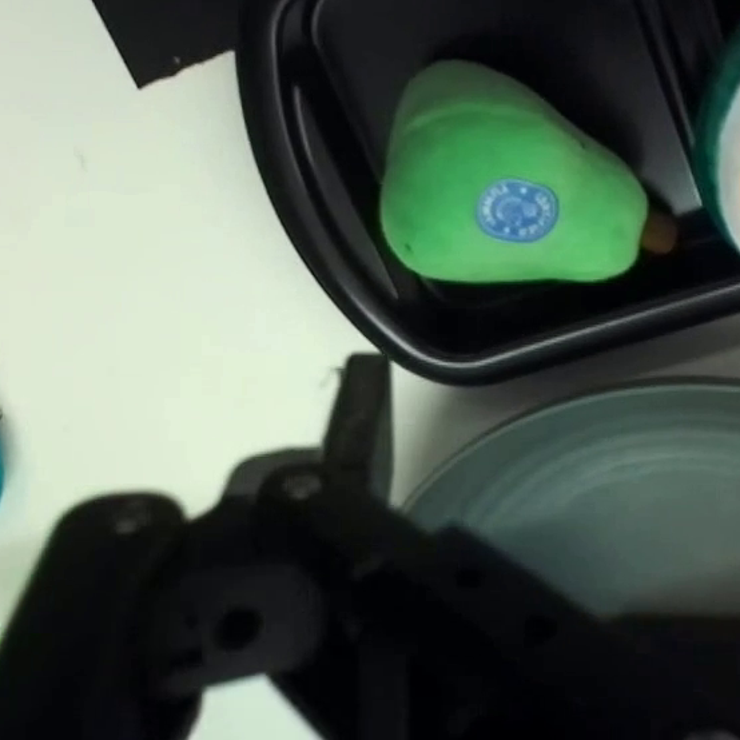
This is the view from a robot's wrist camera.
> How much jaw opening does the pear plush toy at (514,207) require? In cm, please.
Roughly 7.2 cm.
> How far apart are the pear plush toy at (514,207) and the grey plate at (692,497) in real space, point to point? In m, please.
Roughly 0.161 m.
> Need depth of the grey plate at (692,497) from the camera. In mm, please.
Roughly 363 mm.
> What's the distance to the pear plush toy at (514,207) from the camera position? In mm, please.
Roughly 261 mm.
